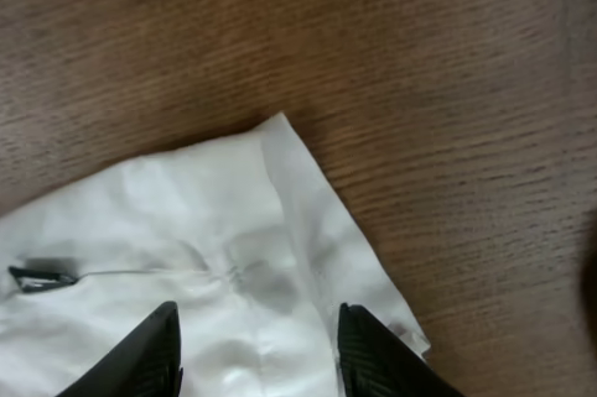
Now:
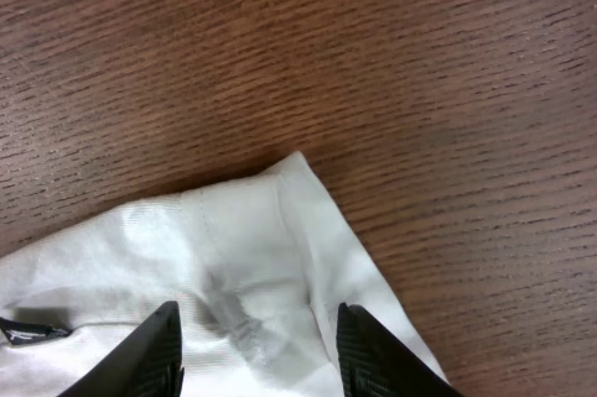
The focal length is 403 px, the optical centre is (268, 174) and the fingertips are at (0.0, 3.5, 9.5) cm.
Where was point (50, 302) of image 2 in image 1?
[57, 253]
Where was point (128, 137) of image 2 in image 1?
[126, 102]
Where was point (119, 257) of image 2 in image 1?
[119, 212]
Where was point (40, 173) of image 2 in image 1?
[44, 136]
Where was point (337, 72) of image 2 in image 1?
[316, 41]
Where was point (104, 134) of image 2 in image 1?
[104, 99]
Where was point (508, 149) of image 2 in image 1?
[471, 111]
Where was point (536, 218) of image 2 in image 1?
[497, 174]
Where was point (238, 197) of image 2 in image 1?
[227, 155]
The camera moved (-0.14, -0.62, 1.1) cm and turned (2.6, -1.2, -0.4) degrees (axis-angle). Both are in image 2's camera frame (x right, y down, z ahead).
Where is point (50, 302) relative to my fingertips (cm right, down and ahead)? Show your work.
Match in image 1: (57, 253)
Lens distortion: small
With the camera's turn undone = (57, 253) rotated by (-2.6, 1.2, 0.4) degrees = (65, 270)
Shift in y = 270 - 302 = -32 px
Pixels from centre = 270 - 174 = 96 px
Depth = (focal length × move down - pixels from centre × move ahead) / shift = (403 × (-0.62) - 96 × 1.1) / (-32) = (-249.86 - 105.6) / (-32) = -355.46 / (-32) = 11.1 cm
Right of the camera = (x - centre x) × depth / focal length = (50 - 268) × 11.1 / 403 = -6.0 cm
Down from the camera = (y - centre y) × depth / focal length = (302 - 174) × 11.1 / 403 = 3.5 cm
From the fingertips = (right, down, depth) - fingertips = (-6.0, 3.5, 11.1) - (0.0, 3.5, 9.5) = (-6.0, 0.0, 1.6) cm
Between the fingers? no
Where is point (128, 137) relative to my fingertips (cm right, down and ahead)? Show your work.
Match in image 1: (126, 102)
Lens distortion: small
With the camera's turn undone = (126, 102) rotated by (-2.6, 1.2, 0.4) degrees = (137, 120)
Shift in y = 120 - 137 = -17 px
Pixels from centre = 120 - 174 = -54 px
Depth = (focal length × move down - pixels from centre × move ahead) / shift = (403 × (-0.62) - (-54) × 1.1) / (-17) = (-249.86 - (-59.4)) / (-17) = -190.46 / (-17) = 11.2 cm
Right of the camera = (x - centre x) × depth / focal length = (128 - 268) × 11.2 / 403 = -3.9 cm
Down from the camera = (y - centre y) × depth / focal length = (137 - 174) × 11.2 / 403 = -1.0 cm
From the fingertips = (right, down, depth) - fingertips = (-3.9, -1.0, 11.2) - (0.0, 3.5, 9.5) = (-3.9, -4.5, 1.7) cm
Between the fingers? no
